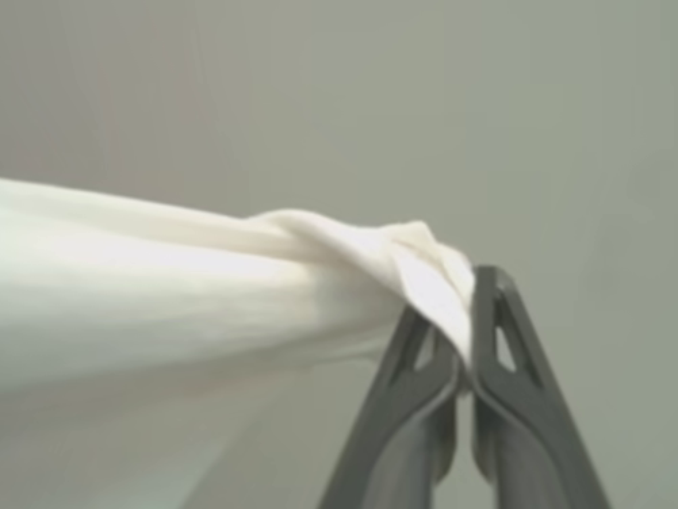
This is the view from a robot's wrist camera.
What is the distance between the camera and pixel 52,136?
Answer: Its depth is about 0.248 m.
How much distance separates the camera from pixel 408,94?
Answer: Around 0.225 m.
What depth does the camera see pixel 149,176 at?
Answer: 0.249 m.
